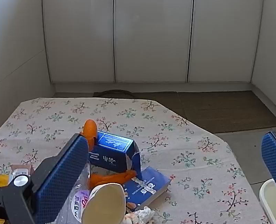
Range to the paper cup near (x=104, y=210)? Approx. 25.8 centimeters
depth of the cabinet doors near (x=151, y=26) Approx. 99.9 centimeters
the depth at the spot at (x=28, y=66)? Approx. 92.1 centimeters
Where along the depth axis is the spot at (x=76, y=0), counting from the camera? Approx. 93.6 centimeters
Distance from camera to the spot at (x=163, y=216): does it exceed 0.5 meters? No
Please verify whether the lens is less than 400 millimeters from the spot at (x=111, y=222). Yes
